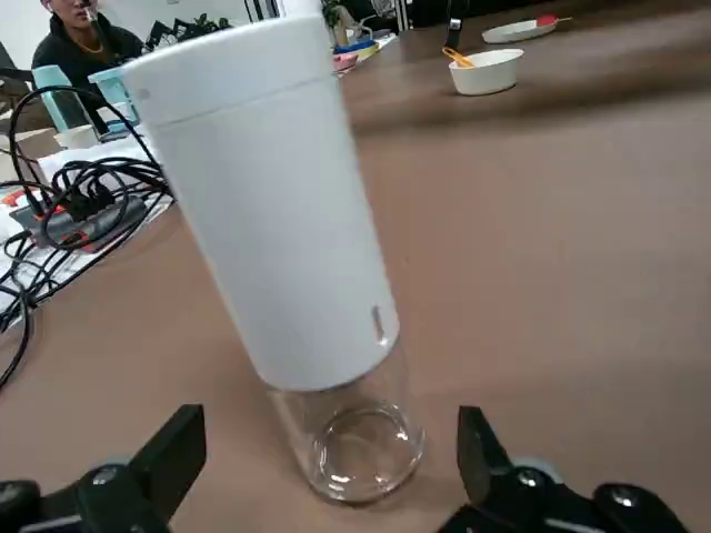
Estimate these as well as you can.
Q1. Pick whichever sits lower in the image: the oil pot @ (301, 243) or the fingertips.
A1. The fingertips.

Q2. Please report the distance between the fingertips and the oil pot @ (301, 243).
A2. 6.6 centimeters.

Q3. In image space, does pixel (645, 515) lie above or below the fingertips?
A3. Below.

